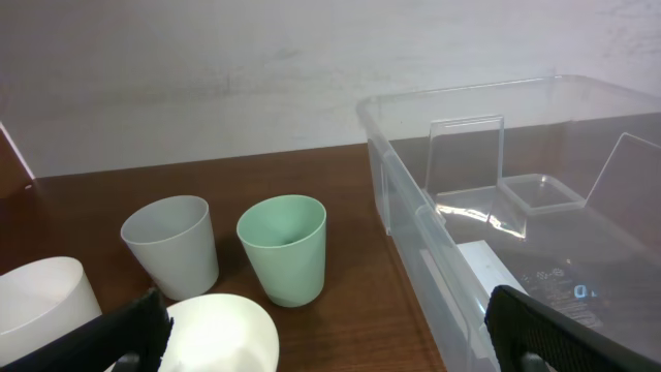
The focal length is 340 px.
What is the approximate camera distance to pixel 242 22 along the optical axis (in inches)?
20.43

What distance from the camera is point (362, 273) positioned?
1.132ft

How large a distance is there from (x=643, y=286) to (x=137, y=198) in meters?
0.631

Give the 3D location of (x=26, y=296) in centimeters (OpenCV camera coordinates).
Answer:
(-24.7, 8.8, 26.9)

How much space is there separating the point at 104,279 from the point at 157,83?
13.23 inches

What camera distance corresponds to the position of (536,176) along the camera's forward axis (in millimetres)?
460

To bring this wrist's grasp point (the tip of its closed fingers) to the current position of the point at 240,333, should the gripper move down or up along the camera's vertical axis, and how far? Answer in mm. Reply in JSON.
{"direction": "down", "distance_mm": 83}

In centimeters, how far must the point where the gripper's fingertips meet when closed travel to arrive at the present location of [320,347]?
20.6

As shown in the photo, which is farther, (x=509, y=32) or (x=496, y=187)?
(x=509, y=32)

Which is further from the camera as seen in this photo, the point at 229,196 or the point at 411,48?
the point at 411,48

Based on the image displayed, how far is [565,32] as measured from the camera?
547mm

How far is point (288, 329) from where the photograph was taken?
295 millimetres

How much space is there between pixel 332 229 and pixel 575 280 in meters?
0.251

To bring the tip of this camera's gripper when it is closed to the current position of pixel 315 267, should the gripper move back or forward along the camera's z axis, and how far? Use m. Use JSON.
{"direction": "forward", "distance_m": 0.197}

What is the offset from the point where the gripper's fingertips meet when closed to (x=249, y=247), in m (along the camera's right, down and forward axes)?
(-0.065, 0.015, 0.174)

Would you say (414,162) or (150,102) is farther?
(150,102)

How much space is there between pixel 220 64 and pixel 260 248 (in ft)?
1.313

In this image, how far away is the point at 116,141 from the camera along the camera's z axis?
0.605 m

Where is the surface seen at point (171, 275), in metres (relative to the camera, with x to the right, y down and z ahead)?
(-0.145, 0.080, 0.304)

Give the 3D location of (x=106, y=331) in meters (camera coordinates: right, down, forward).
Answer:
(-0.047, 0.030, 0.070)

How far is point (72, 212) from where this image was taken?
19.97 inches

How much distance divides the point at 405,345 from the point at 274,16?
487 millimetres

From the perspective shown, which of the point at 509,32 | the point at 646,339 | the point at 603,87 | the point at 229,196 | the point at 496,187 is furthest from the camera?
the point at 509,32

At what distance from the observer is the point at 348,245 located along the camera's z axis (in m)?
0.384

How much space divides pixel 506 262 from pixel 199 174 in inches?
19.04

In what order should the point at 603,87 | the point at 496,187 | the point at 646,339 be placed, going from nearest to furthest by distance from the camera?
the point at 646,339 → the point at 603,87 → the point at 496,187

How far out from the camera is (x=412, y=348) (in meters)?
0.268
